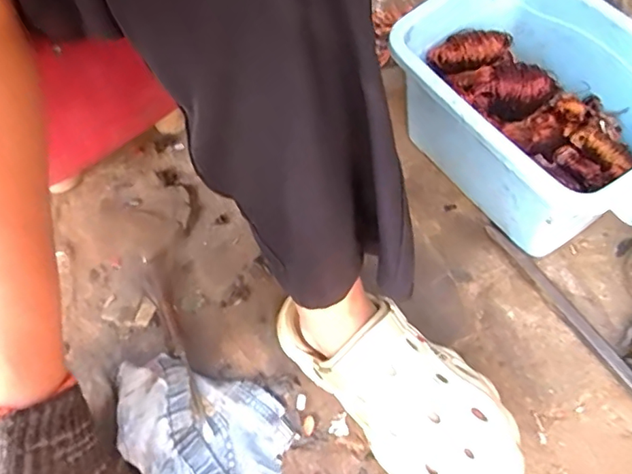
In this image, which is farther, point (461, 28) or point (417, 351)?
point (461, 28)

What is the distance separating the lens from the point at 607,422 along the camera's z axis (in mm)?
494

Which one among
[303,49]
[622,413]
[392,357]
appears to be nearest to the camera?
[303,49]

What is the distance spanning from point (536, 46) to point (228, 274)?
17.17 inches

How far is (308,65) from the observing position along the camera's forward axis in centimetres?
23.0

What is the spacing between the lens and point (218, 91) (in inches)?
9.44

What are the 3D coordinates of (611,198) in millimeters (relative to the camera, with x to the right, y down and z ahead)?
(246, -32, 435)

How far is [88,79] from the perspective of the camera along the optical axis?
523 millimetres

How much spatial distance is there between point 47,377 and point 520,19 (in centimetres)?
59.0

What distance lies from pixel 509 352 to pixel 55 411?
0.432 m

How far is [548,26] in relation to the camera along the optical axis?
1.874 ft

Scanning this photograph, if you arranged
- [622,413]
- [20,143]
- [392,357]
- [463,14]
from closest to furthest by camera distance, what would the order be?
[20,143], [392,357], [622,413], [463,14]

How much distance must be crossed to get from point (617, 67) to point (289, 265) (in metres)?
0.402

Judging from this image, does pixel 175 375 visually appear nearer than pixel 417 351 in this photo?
No

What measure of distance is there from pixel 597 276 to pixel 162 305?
18.26 inches

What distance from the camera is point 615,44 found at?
516mm

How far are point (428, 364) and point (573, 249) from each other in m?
0.245

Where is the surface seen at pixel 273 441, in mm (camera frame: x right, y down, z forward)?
(-40, 195, 521)

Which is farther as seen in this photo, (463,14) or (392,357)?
(463,14)

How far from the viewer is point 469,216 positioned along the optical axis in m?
0.600

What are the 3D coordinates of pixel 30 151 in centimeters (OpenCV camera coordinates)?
(-14.3, -4.3, 27.3)

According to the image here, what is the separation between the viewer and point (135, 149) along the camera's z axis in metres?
0.694

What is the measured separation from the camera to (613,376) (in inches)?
19.83
